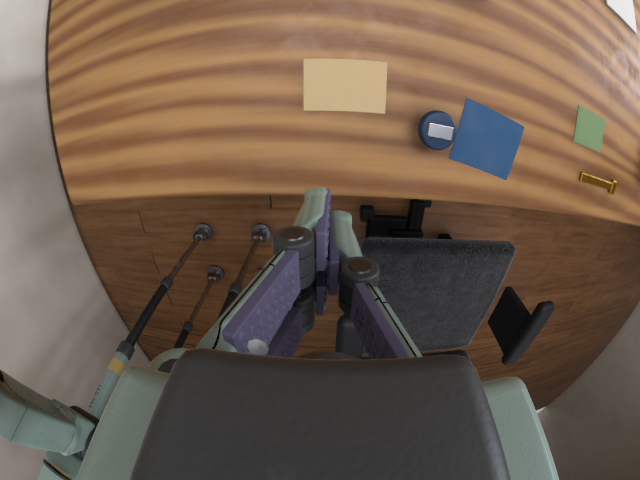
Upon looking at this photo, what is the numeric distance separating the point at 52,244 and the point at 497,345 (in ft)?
10.718

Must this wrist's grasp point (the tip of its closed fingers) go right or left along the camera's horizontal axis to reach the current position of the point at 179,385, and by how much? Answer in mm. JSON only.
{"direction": "left", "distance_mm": 17}

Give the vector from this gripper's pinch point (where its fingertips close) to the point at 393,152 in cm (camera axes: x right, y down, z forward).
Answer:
(8.1, -10.1, 14.9)

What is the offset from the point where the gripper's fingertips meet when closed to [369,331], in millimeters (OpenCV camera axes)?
(12, 29, -55)

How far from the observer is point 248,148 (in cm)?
28.5

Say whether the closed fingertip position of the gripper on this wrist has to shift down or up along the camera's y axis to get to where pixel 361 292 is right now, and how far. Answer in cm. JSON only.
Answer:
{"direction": "down", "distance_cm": 1.8}

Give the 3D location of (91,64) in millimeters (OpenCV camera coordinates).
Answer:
(-328, -252, 208)

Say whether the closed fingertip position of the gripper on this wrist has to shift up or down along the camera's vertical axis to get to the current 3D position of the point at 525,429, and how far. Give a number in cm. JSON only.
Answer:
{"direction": "down", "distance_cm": 3.3}

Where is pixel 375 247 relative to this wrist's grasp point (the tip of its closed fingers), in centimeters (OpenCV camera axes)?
(13.9, 2.0, 52.9)

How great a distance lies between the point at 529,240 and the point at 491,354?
3.767 ft

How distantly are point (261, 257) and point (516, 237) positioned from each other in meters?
1.383

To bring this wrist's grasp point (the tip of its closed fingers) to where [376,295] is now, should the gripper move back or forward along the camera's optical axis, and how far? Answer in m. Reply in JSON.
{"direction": "back", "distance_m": 0.049}

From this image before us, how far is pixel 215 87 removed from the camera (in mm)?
246

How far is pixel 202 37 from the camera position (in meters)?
0.213

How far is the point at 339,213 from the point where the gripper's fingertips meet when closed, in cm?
1.5

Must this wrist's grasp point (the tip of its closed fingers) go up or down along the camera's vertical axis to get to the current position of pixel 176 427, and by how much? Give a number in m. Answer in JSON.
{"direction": "down", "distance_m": 0.015}

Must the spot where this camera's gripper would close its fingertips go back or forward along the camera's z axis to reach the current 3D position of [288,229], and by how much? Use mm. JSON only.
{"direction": "back", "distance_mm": 40}

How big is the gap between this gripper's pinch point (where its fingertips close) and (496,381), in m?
0.104

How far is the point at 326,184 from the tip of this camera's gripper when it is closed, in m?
0.185

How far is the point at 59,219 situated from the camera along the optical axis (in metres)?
1.048
